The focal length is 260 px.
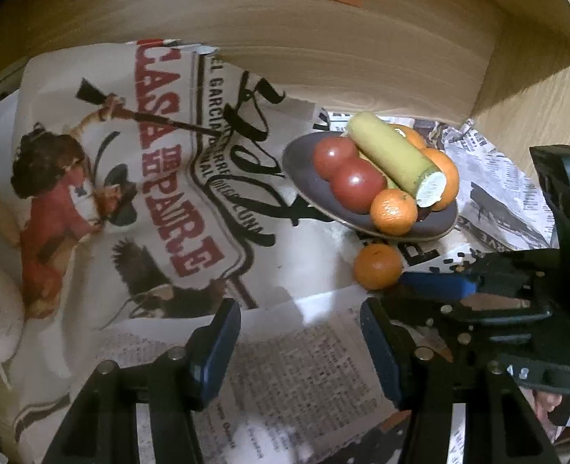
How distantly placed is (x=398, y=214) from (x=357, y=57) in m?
0.269

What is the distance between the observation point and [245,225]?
20.6 cm

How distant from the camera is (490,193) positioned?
0.296m

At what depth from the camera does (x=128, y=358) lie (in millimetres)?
113

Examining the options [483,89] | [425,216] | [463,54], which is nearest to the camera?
[425,216]

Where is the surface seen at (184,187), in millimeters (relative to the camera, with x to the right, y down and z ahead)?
(-97, -43, 231)

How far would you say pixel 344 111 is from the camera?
0.358 m

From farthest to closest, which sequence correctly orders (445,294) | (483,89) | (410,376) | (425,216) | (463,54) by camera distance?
(483,89) > (463,54) > (425,216) > (445,294) > (410,376)

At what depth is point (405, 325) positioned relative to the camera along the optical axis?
5.93 inches

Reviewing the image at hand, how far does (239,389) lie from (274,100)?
0.870 ft

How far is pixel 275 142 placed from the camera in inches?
11.70

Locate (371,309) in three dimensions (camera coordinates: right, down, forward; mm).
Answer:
(37, 33, 102)

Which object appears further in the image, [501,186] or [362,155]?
[501,186]

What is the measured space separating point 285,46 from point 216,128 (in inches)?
6.45

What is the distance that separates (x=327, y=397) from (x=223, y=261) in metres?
0.115

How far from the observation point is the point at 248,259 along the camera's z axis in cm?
18.4

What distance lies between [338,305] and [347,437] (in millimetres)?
87

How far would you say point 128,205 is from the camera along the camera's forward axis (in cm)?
19.9

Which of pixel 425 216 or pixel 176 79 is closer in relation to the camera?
pixel 176 79

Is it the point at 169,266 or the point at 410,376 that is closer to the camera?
the point at 410,376

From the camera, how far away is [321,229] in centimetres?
21.0

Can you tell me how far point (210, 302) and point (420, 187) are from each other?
0.557 feet

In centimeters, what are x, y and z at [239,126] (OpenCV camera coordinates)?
(-4.8, -10.9, 24.7)
